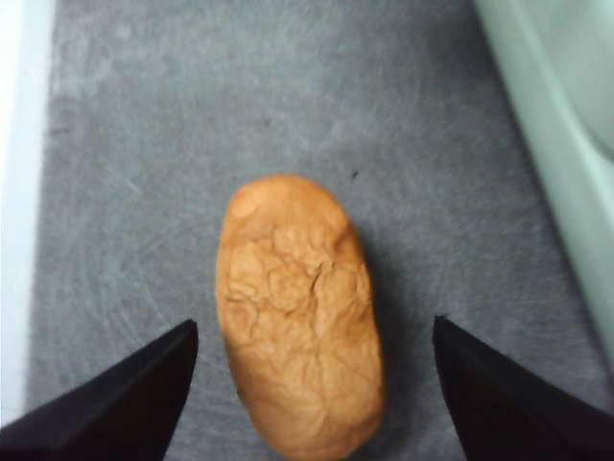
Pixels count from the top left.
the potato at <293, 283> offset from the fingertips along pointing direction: 13mm
